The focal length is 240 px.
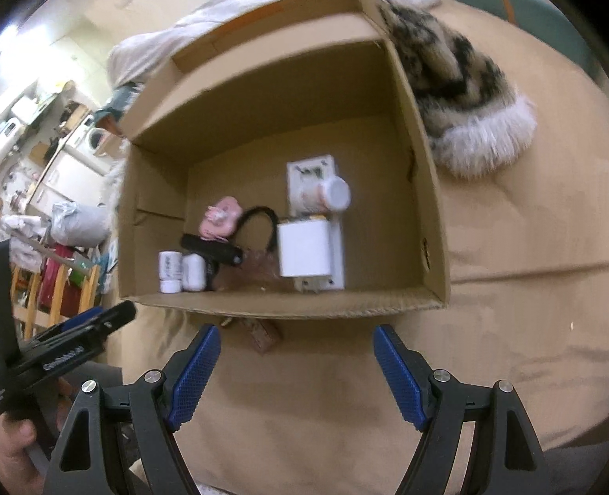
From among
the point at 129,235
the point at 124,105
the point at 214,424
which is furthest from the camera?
the point at 124,105

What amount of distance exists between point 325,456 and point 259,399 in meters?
0.082

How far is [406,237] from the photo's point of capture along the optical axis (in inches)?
7.80

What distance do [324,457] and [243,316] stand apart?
14.7cm

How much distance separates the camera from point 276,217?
247 mm

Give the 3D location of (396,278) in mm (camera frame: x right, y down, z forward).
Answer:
(80, 26, 197)

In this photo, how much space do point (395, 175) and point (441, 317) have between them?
13.1cm

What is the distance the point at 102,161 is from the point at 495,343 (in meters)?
3.253

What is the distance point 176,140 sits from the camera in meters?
0.233

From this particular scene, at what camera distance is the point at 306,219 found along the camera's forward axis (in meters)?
0.203

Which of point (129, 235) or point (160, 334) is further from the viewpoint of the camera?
point (160, 334)

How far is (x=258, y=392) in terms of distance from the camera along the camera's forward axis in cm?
19.4

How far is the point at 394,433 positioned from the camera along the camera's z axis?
5.48 inches

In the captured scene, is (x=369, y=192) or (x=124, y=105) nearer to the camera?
(x=369, y=192)

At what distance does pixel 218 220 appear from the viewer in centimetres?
24.3

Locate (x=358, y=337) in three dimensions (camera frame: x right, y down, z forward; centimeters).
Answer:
(4.5, 7.4, 18.7)

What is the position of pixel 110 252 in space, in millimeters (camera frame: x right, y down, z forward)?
(-1426, 7, 1358)

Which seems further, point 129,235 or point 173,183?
point 173,183

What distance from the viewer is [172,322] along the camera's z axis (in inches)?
10.34

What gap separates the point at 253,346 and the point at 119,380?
28.6 centimetres

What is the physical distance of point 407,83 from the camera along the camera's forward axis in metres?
0.113

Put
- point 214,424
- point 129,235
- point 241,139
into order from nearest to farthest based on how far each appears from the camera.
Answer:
point 214,424, point 129,235, point 241,139

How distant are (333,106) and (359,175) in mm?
75
